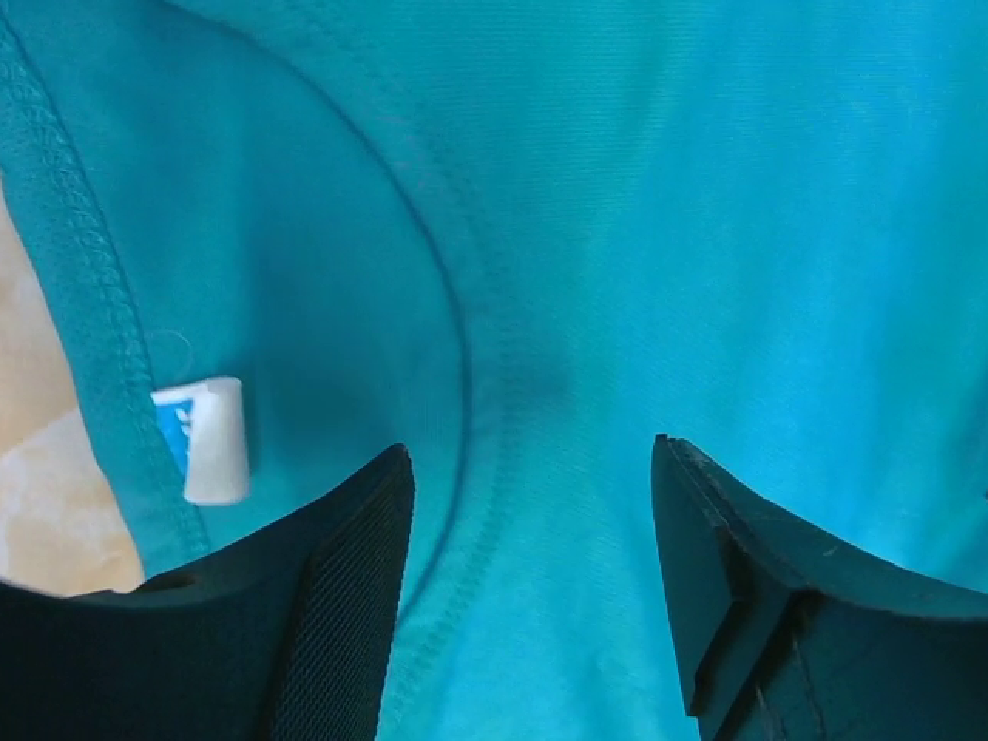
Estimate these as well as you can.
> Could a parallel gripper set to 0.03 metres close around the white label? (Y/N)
Y
